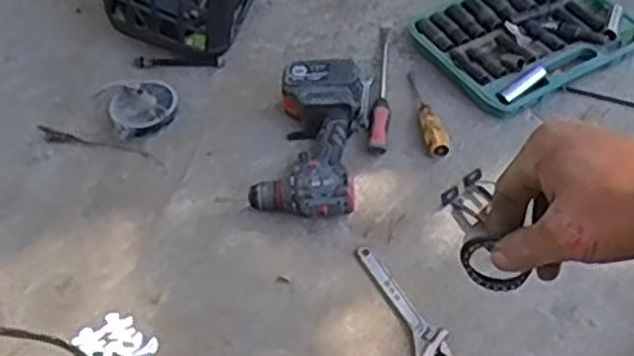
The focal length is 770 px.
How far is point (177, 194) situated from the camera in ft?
3.542

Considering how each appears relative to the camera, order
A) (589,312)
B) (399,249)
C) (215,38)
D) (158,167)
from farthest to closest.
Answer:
(215,38), (158,167), (399,249), (589,312)

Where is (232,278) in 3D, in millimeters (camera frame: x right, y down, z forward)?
(-108, 129, 992)

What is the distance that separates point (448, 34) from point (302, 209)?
1.363 feet

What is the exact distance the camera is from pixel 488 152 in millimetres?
1084

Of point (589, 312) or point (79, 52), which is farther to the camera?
point (79, 52)

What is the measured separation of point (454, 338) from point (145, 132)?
1.803 feet

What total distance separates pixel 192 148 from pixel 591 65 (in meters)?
0.630

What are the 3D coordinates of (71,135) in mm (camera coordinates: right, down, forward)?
(-367, -65, 1175)

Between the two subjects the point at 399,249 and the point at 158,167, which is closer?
the point at 399,249

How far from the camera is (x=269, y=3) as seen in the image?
1363 millimetres

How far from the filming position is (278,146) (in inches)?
44.41

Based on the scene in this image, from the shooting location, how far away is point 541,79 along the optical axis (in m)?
1.121

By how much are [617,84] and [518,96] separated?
7.16 inches

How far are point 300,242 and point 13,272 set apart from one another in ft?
1.226

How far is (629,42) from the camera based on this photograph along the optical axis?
1.193 m

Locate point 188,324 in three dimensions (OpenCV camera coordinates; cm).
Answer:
(-15.6, 17.8, 95.3)

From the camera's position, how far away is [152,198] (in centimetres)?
107.5

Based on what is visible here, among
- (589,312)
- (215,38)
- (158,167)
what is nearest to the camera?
(589,312)

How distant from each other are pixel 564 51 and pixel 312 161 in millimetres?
456

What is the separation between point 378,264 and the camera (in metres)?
0.981

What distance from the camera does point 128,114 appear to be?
3.794 ft
